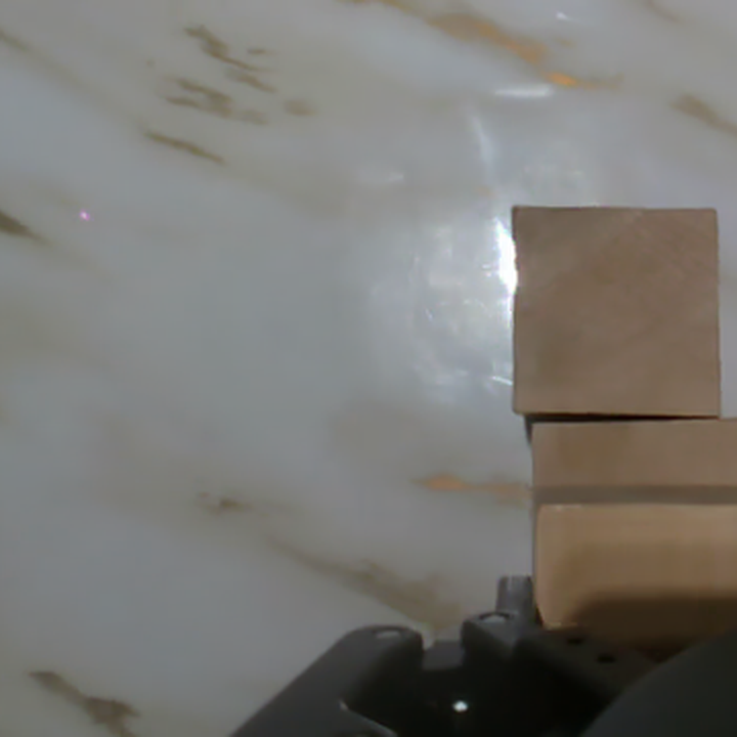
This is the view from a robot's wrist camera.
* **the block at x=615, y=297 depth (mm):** 257
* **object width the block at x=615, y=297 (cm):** 5.6
